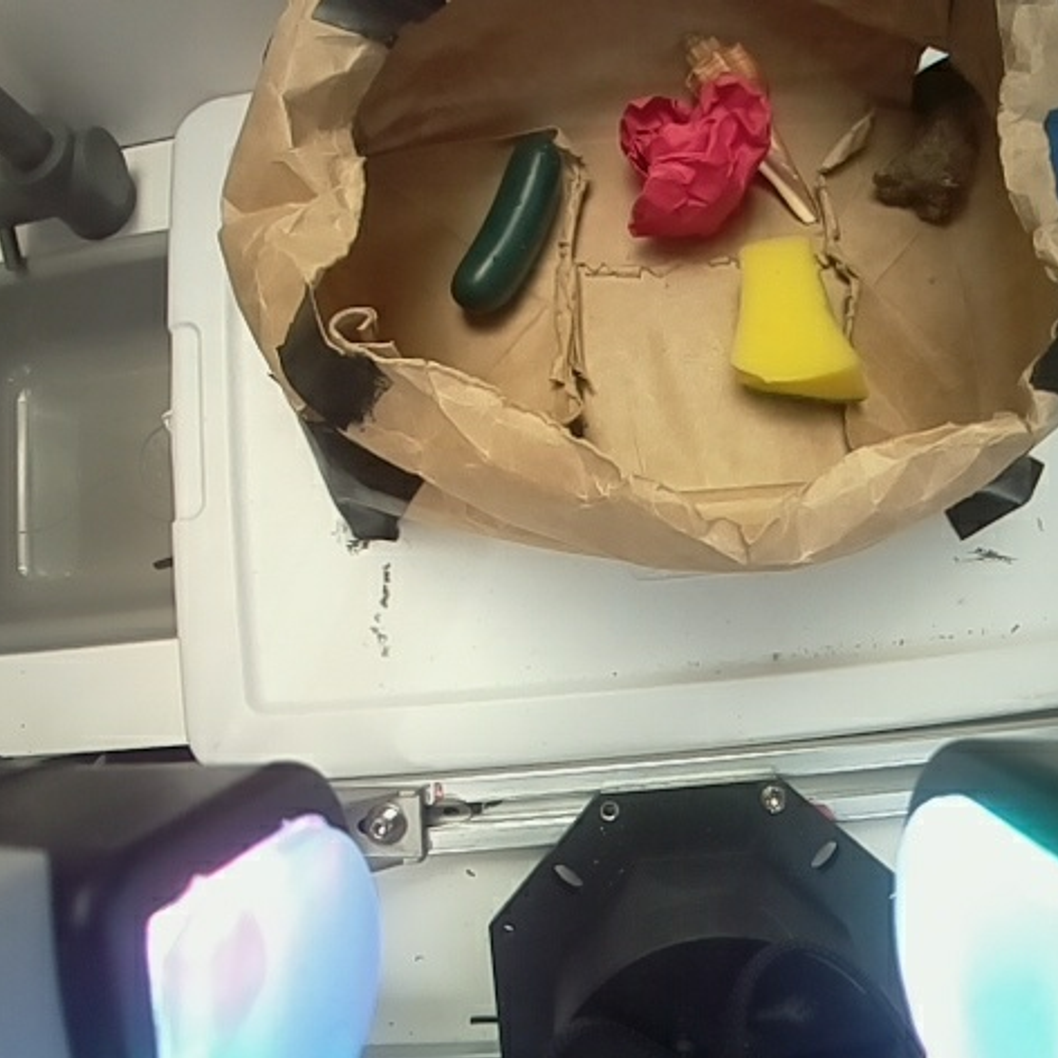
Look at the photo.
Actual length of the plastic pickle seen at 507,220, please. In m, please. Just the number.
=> 0.074
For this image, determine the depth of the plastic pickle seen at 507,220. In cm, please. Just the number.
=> 27.8
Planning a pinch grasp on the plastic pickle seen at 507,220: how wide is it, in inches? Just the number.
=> 1.0
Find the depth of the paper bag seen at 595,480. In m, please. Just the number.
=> 0.165
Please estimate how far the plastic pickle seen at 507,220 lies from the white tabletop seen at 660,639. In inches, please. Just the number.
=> 6.7
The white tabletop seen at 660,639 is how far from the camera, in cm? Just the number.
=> 28.6
